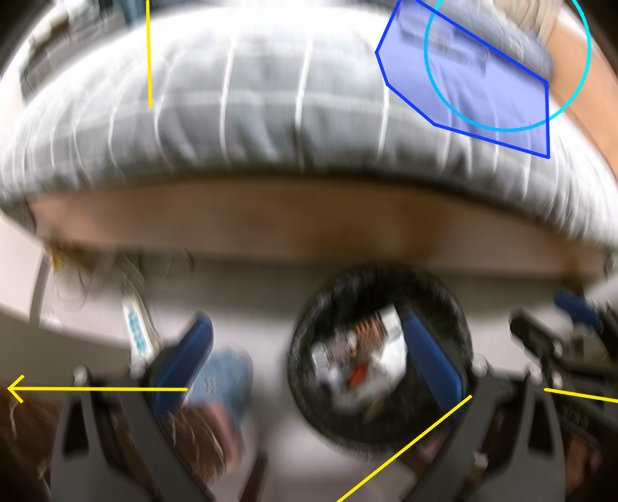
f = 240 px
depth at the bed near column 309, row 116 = 5 inches.
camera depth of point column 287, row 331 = 21 inches.
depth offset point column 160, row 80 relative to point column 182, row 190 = -4 inches.
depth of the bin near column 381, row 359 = 16 inches.
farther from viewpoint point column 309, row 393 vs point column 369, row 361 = Point column 369, row 361.
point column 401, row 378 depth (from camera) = 16 inches.
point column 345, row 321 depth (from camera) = 16 inches.
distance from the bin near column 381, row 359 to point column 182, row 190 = 17 inches.
